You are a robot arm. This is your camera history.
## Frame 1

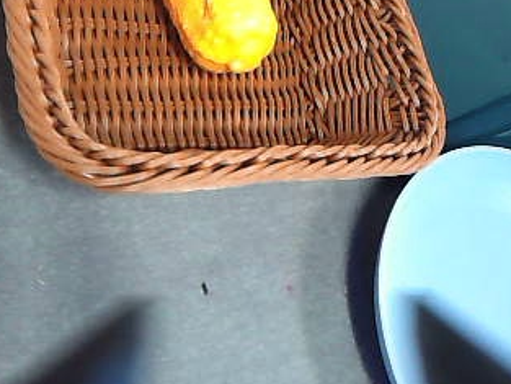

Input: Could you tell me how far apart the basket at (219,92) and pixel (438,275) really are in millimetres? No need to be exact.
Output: 150 mm
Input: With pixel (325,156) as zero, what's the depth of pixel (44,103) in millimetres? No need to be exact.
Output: -48 mm
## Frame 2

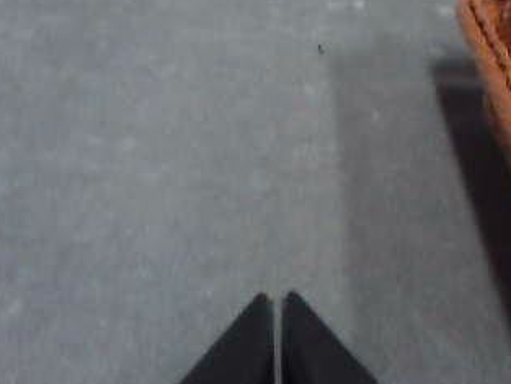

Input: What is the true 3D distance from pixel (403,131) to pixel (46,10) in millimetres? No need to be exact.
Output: 251 mm
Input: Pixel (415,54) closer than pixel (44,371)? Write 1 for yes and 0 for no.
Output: 0
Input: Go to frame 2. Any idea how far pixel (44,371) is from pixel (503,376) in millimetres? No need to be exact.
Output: 163 mm
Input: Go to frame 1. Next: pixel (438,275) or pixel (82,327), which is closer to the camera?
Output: Pixel (82,327)
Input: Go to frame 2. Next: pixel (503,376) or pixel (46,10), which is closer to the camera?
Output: Pixel (503,376)
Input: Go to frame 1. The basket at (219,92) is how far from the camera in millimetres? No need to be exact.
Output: 364 mm
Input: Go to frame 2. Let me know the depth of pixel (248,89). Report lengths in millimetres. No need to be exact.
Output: 427 mm
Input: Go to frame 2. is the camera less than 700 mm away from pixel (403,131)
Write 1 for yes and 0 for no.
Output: 1
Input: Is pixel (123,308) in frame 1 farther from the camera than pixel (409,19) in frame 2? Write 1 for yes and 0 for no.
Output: 0
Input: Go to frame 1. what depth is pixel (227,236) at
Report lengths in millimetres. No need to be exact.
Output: 351 mm
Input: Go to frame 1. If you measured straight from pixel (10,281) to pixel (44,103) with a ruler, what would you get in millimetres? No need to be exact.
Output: 79 mm
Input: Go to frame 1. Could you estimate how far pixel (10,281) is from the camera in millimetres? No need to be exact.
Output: 301 mm
